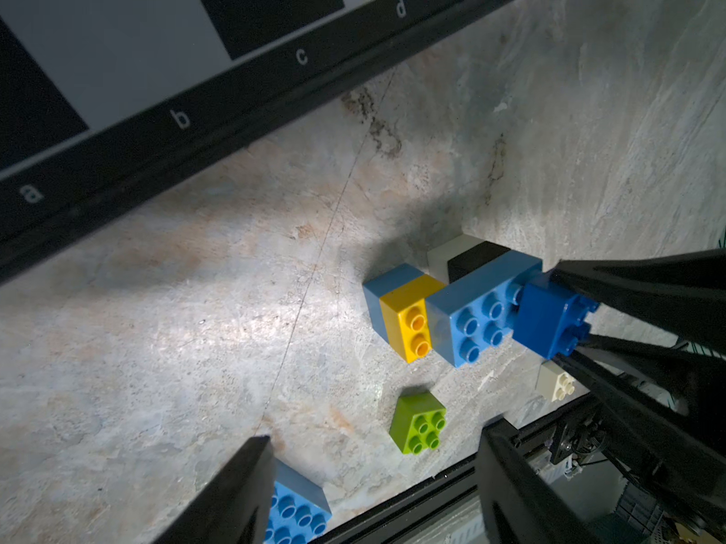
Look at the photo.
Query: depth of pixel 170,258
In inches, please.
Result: About 5.2 in
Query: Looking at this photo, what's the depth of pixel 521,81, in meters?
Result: About 0.187 m
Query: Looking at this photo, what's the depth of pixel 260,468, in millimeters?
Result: About 85 mm
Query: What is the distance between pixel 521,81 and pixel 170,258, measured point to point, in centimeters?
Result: About 21.5 cm
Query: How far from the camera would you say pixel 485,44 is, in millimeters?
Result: About 169 mm
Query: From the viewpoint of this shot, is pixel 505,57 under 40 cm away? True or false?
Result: True
